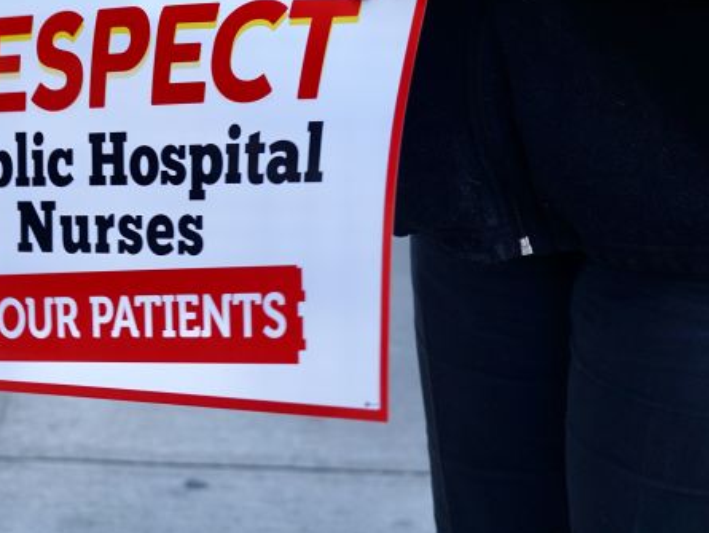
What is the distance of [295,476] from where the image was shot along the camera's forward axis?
139 inches

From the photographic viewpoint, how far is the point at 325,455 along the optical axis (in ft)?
11.9

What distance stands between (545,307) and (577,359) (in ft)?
0.28

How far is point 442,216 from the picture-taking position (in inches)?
61.4

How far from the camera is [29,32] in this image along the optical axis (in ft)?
5.40

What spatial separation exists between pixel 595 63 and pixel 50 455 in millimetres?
2313

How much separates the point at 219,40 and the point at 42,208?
25 cm

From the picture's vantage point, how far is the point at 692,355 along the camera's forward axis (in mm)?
1447

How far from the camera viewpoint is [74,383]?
1696 millimetres

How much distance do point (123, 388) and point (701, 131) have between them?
0.59 metres

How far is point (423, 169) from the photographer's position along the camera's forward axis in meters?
1.58

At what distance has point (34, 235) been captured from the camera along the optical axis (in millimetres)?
1687

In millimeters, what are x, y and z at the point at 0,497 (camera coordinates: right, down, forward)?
(-664, 432, 3358)

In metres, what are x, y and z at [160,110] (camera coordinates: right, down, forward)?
(-0.17, -0.14, 1.60)

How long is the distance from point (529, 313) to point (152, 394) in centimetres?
36

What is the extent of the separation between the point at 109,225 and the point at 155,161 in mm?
82

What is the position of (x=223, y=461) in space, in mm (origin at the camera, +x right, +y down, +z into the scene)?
(-260, 388, 3564)

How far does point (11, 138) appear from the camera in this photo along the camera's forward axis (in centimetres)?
167
